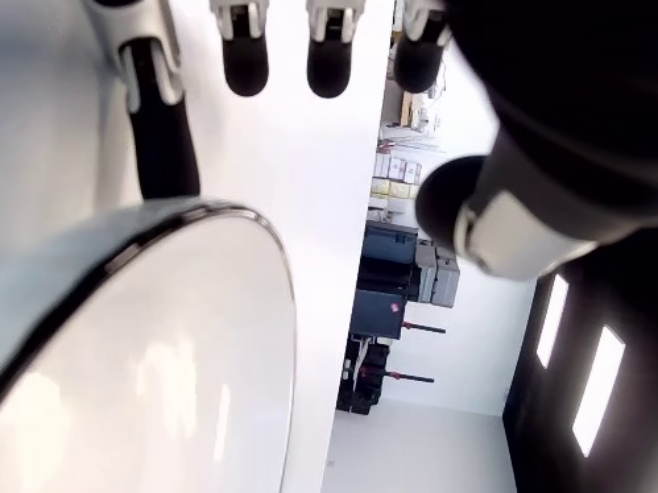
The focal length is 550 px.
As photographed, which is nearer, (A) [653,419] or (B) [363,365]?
(A) [653,419]

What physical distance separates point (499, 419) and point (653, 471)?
2.253 meters

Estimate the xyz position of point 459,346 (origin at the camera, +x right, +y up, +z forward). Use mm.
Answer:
(1095, -828, 4468)

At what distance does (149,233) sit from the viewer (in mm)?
65

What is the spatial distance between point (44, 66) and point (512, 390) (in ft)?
15.653

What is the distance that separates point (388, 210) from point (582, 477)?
2.804 meters

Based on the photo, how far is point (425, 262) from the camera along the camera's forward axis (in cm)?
428.6

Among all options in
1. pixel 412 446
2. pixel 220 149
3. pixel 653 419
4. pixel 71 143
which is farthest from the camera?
pixel 412 446

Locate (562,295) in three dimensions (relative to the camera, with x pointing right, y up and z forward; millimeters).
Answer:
(1773, -368, 3880)

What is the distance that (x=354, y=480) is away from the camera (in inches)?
139.35

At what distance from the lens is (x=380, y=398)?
465.1cm

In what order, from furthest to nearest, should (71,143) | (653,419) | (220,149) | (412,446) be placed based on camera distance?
1. (412,446)
2. (653,419)
3. (220,149)
4. (71,143)

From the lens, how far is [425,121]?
452.0 centimetres

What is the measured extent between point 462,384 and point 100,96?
474.2 centimetres

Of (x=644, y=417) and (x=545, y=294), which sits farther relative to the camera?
(x=545, y=294)

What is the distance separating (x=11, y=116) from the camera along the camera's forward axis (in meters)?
0.078

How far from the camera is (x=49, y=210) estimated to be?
0.095 metres

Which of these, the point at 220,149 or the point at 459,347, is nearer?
the point at 220,149

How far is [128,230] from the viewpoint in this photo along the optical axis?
6.5cm

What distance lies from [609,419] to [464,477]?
126.9 cm

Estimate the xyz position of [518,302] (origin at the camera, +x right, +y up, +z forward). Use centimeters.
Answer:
(153.4, -44.7, 423.5)

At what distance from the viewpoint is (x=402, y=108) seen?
4.554 meters

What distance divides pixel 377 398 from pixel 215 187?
15.033 ft
